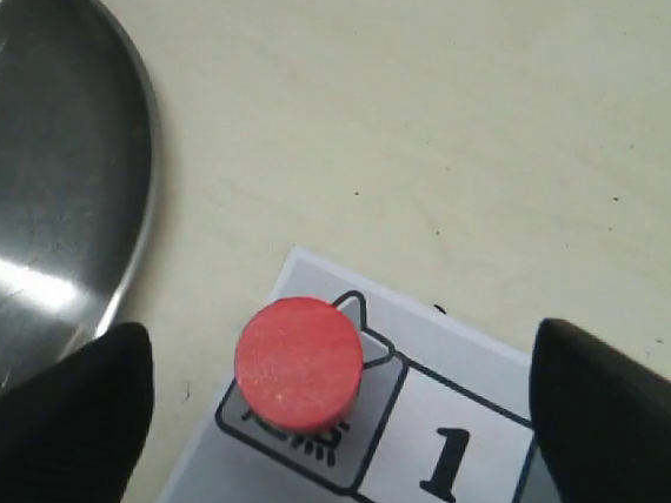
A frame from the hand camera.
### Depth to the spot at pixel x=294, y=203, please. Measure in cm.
22.8 centimeters or so.

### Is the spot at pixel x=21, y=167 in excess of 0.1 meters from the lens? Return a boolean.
true

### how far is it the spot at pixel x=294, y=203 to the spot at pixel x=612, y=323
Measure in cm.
roughly 12.4 centimeters

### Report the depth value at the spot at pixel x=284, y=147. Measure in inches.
Roughly 9.3 inches.

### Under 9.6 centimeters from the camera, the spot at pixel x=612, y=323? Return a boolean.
false

